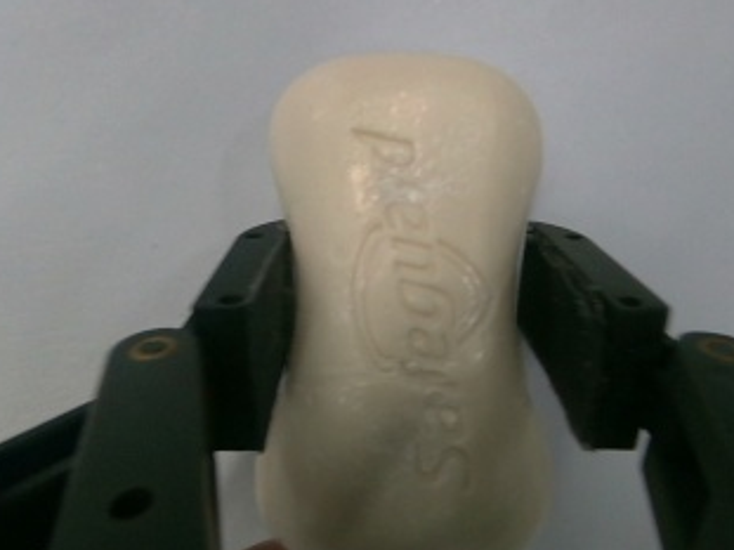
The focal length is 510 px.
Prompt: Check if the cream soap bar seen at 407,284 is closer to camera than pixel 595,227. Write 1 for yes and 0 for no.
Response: 1

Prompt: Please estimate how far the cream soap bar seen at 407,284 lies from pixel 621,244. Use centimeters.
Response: About 6.2 cm apart.

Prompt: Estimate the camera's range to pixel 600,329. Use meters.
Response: The camera is 0.071 m from pixel 600,329.

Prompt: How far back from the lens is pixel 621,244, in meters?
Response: 0.115 m.

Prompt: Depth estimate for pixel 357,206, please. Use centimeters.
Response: Estimated at 8.3 cm.

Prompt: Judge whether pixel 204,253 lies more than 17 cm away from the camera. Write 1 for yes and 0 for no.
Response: 0

